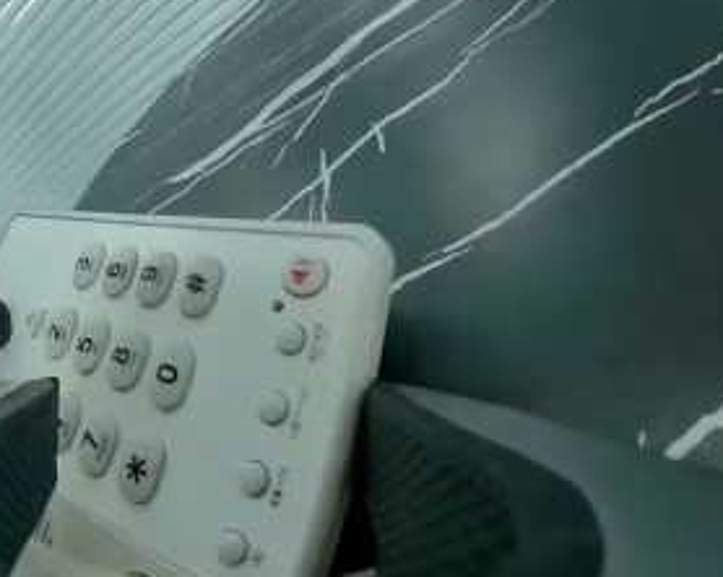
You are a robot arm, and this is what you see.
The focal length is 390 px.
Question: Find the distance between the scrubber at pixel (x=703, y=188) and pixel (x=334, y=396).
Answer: not in view

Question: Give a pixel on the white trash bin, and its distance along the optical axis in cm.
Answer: no white trash bin in this image

Question: Can you see the telephone?
Answer: yes

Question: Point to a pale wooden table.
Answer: pale wooden table not found

Question: checking depth order, pixel (x=349, y=76) or pixel (x=287, y=42) nearer the camera?
Answer: pixel (x=349, y=76)

